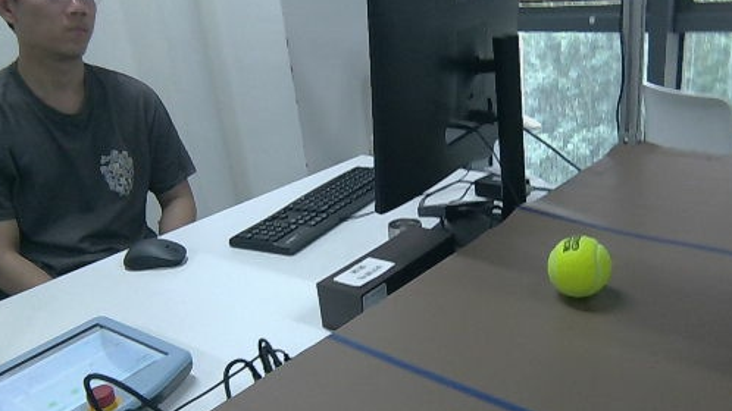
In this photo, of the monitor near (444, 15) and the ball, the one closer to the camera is the ball.
